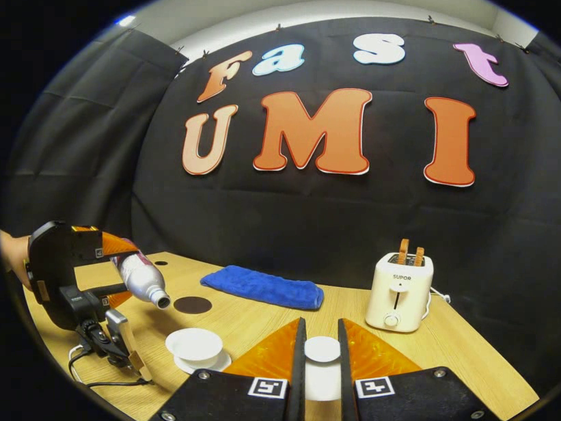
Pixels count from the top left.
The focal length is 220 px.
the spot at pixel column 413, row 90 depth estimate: 43.2 cm.
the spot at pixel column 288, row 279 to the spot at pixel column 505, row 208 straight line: 67.6 cm.
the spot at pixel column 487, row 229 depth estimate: 35.7 cm.
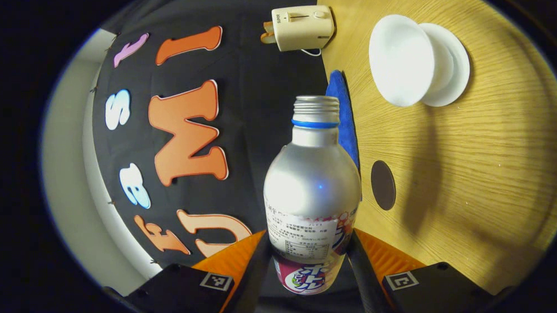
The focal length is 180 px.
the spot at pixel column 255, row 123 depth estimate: 50.2 cm.
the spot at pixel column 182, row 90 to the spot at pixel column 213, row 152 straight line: 26.8 cm.
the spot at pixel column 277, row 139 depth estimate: 50.4 cm.
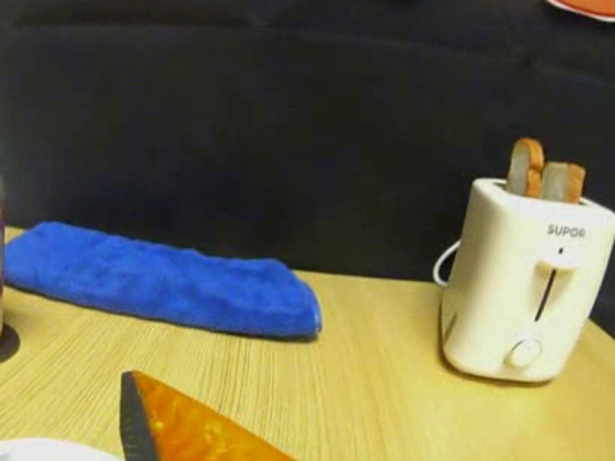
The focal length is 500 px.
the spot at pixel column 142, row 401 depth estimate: 11.9 cm.
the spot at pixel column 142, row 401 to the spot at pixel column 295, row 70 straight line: 43.3 cm.
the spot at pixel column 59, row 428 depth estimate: 23.3 cm.
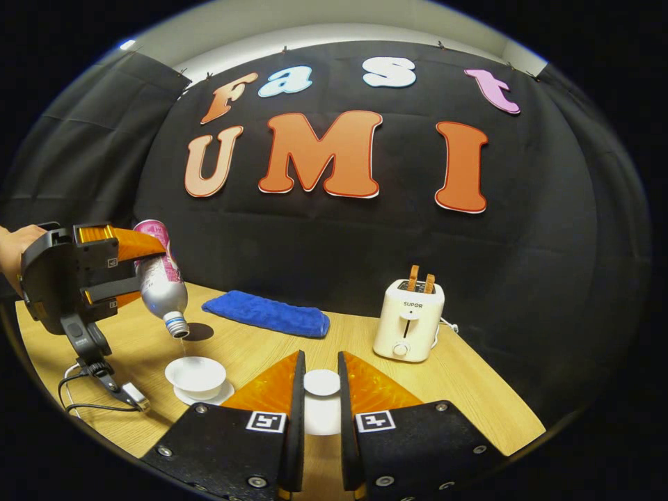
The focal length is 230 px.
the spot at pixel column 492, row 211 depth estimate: 44.4 cm.
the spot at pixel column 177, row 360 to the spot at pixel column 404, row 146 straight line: 66.8 cm.
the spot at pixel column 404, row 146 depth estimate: 49.0 cm.
